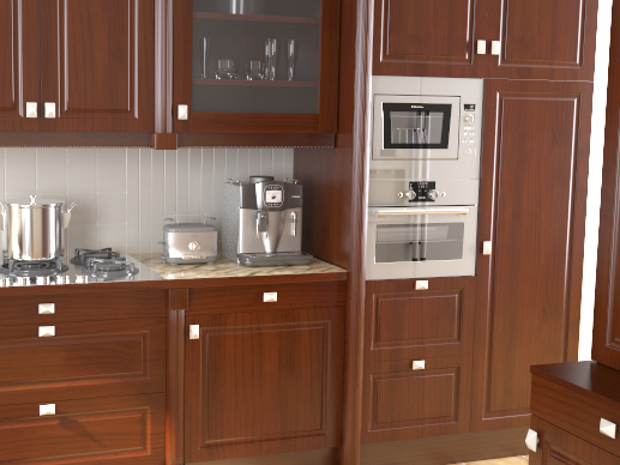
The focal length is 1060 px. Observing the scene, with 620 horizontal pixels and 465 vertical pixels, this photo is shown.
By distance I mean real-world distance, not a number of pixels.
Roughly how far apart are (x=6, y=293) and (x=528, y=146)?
2055 millimetres

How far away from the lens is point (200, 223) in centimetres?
401

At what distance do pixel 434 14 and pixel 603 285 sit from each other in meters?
1.62

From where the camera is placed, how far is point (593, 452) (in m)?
2.43

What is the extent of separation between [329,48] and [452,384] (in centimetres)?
139

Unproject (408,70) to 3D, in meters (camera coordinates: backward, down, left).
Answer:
(-3.93, -0.60, -0.36)

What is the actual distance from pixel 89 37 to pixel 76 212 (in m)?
0.80

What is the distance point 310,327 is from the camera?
3.91 metres

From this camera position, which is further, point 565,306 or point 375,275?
point 565,306

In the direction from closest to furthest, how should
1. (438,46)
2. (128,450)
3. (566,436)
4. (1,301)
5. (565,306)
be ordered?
(566,436) → (1,301) → (128,450) → (438,46) → (565,306)

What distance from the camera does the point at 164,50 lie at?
12.0 ft

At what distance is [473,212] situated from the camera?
4.12 metres

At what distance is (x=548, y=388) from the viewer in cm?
258

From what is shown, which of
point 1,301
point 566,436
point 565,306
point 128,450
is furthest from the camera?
point 565,306

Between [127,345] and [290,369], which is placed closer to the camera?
[127,345]

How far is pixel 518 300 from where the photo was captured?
4.24 meters

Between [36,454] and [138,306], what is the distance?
61 cm

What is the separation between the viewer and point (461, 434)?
4.25 m

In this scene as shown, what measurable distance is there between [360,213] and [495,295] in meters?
0.73

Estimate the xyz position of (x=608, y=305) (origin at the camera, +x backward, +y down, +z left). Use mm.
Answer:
(-2627, 179, -736)

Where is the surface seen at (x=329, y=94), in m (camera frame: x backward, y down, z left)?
(-3.95, -0.52, -0.07)

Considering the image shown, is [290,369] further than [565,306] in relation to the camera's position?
No

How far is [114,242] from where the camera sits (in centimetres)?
418
